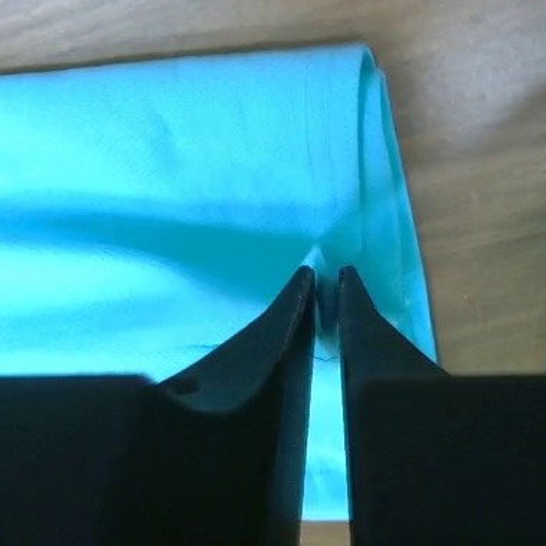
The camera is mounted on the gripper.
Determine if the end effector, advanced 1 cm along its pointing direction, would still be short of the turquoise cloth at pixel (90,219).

Yes

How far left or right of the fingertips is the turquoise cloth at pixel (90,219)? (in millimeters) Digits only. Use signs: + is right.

-74

